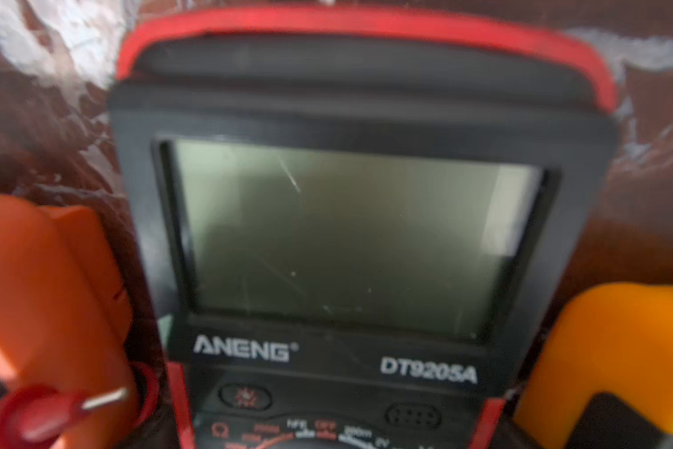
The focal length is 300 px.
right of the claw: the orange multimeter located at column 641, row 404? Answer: Yes.
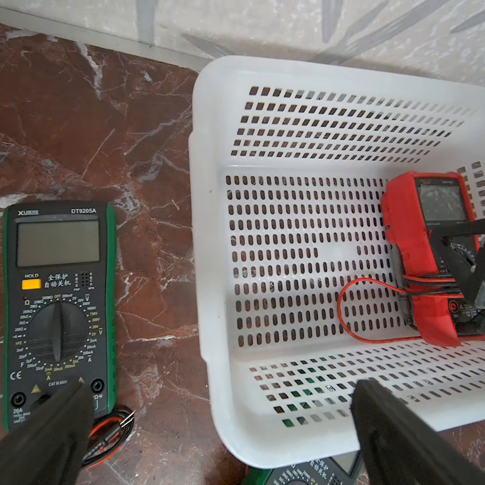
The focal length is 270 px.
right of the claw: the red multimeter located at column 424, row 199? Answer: Yes.
